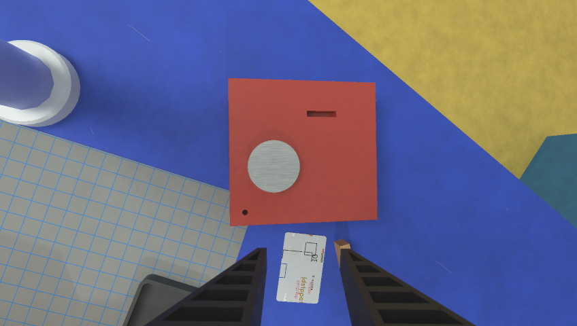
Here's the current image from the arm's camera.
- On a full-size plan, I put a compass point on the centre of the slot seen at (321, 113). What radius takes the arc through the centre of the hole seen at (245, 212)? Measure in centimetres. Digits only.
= 13
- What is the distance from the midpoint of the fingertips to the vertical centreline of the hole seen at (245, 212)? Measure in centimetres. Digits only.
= 3
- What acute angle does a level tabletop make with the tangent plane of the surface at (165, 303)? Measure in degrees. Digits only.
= 0
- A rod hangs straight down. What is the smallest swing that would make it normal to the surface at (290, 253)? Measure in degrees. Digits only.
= 0
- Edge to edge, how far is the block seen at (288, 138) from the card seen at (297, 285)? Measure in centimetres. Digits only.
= 2
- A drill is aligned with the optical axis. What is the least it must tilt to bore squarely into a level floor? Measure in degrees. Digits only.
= 9
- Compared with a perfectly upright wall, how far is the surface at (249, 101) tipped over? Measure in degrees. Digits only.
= 90
